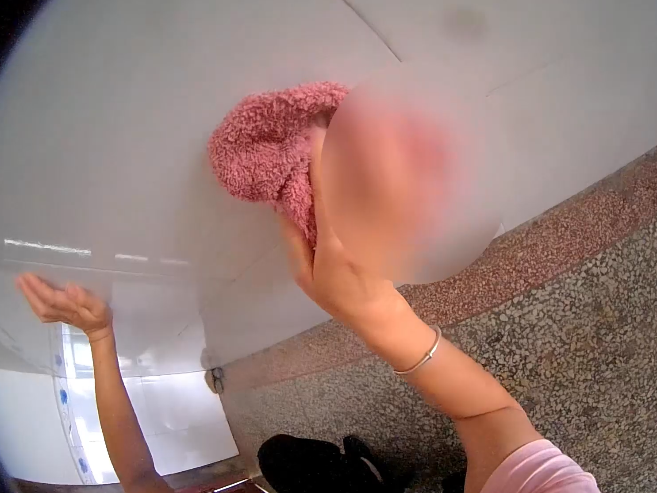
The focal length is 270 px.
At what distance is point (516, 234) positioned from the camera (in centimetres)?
49.1

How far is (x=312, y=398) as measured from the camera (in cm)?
82.3

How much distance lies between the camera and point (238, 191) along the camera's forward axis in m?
0.15

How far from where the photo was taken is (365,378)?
70.0 cm

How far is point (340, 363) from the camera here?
0.76 metres

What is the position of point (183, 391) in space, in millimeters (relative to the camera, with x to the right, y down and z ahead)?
(-867, 792, 1245)

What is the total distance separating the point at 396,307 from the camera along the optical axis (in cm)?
21.8

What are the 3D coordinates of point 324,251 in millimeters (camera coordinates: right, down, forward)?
(-2, 3, 175)

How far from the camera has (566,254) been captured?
0.41 m

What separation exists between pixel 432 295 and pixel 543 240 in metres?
0.30

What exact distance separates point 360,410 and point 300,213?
2.403 feet

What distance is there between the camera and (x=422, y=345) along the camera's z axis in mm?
221

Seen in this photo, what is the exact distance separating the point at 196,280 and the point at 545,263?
4.891ft

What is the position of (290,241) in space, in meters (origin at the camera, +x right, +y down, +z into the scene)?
(-0.026, -0.003, 0.186)

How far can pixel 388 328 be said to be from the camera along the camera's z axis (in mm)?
210
